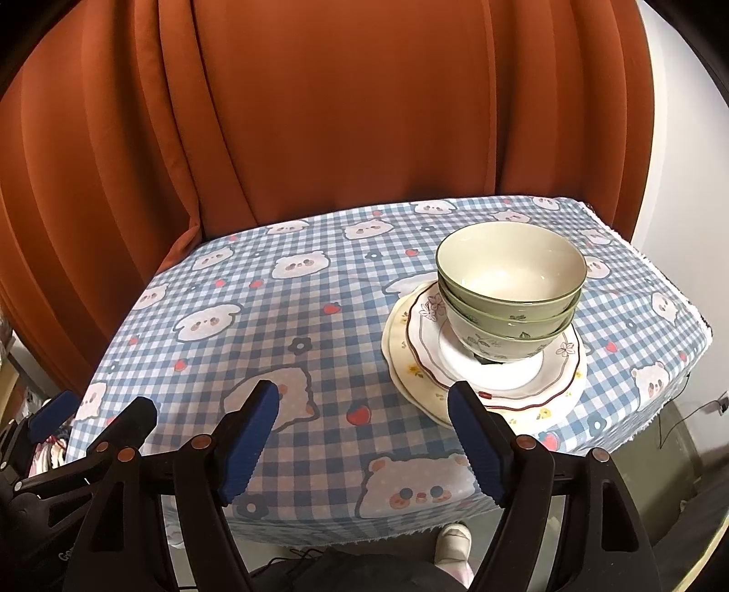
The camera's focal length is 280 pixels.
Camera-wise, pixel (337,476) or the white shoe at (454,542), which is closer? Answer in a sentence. Pixel (337,476) and the white shoe at (454,542) differ in depth, and the closer of them is pixel (337,476).
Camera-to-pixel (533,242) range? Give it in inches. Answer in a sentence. The distance between the lens and pixel (533,242) is 8.7 inches.
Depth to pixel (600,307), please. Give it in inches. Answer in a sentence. The camera sees pixel (600,307) at a depth of 12.3 inches.
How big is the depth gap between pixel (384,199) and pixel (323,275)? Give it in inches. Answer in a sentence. The extra depth of pixel (384,199) over pixel (323,275) is 7.7 inches.
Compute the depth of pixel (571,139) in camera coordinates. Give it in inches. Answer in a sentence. Looking through the camera, pixel (571,139) is about 19.8 inches away.
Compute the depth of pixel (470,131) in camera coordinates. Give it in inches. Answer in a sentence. The picture puts pixel (470,131) at a depth of 20.0 inches.
